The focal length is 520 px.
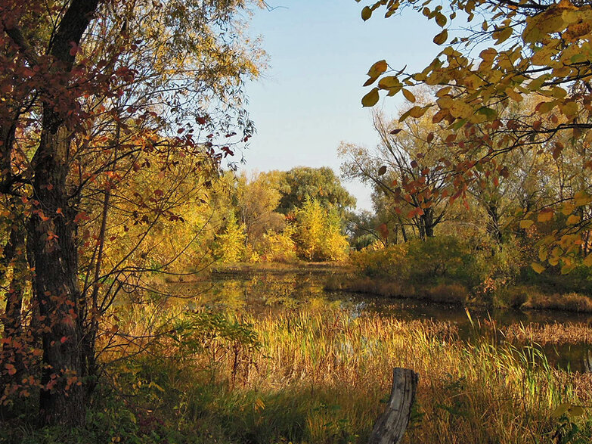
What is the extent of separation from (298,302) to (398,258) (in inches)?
280

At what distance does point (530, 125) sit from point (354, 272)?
1020 inches

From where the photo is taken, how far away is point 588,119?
3.34 metres

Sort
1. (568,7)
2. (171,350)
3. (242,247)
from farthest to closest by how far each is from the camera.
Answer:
1. (242,247)
2. (171,350)
3. (568,7)

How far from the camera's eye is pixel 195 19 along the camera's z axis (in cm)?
540

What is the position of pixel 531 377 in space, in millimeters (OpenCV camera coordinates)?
(2946, 1941, 6399)

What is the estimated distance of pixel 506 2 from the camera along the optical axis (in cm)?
266

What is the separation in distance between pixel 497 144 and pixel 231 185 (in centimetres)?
547

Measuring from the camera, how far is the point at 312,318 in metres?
11.8

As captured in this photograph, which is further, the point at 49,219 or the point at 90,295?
the point at 90,295

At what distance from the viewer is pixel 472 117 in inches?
53.7

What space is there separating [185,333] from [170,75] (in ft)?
8.90

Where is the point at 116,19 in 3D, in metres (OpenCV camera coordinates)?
(-1.73, -1.96, 5.17)

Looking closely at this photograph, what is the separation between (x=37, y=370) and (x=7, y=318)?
2.02 ft

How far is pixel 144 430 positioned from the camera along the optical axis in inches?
187

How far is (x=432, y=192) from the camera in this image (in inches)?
98.4

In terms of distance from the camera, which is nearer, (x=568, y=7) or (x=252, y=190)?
(x=568, y=7)

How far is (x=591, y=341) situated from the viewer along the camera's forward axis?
13.0 meters

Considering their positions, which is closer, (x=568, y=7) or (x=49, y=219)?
(x=568, y=7)

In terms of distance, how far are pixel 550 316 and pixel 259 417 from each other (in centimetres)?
1474

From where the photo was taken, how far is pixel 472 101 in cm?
143

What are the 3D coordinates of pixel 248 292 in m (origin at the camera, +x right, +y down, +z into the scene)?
(-2.02, 3.01, 22.61)

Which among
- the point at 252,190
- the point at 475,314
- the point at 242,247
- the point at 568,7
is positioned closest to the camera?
the point at 568,7
